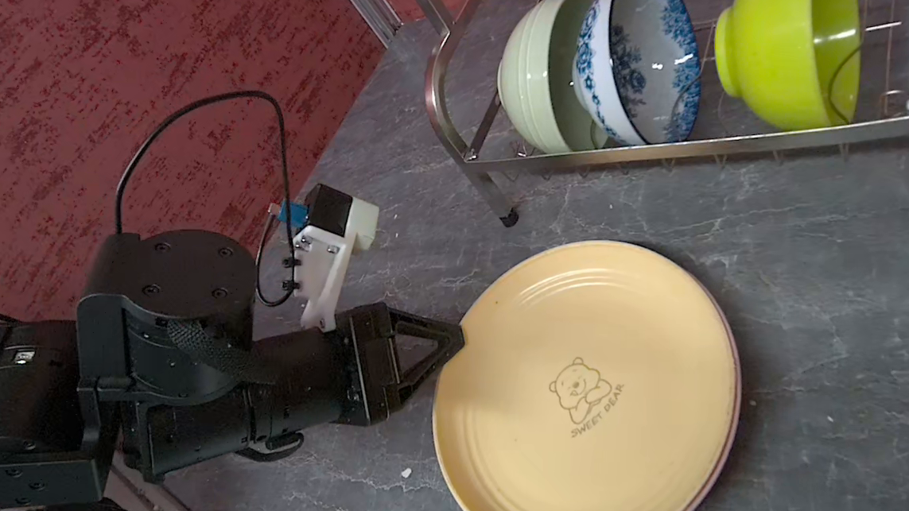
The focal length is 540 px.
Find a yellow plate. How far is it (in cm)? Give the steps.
Location: (586, 392)
Edges: (462, 349), (724, 460)
Apparent span = sqrt((724 - 462)**2 + (460 - 349)**2) = 285 px
Real span ~ 19.3 cm
Depth = focal length * real span / apparent span = 540 * 19.3 / 285 = 36.6 cm
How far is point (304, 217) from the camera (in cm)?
35.9
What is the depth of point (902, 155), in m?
0.346
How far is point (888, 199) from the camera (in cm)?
33.6
